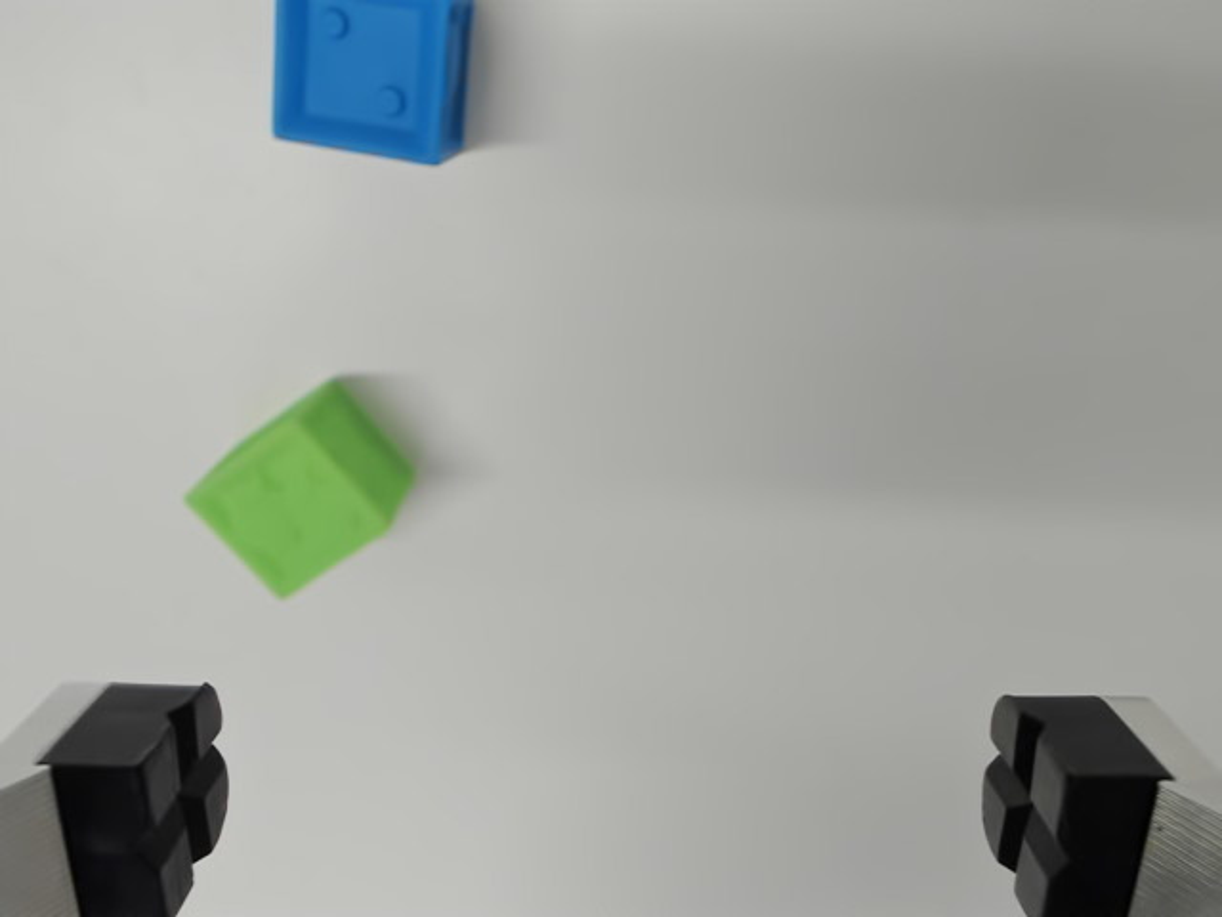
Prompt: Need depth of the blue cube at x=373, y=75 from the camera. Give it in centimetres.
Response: 30.9 cm

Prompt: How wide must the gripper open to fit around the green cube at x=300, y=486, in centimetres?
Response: 7.4 cm

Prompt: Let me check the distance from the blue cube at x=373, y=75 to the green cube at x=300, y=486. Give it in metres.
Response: 0.146 m

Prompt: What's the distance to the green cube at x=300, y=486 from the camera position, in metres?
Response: 0.358 m

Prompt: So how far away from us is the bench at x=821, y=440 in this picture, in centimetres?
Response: 40.7 cm

